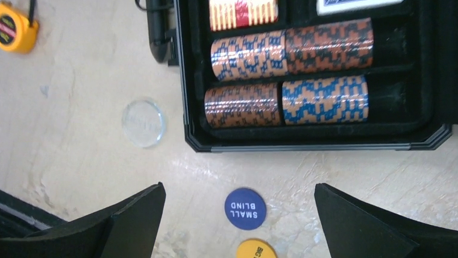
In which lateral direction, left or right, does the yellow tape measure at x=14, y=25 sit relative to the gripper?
left
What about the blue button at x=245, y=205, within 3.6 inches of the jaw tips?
no
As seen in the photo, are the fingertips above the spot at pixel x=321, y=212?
yes
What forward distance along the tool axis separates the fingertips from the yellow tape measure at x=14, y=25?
about 260 millimetres
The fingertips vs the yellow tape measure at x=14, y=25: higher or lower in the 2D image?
lower
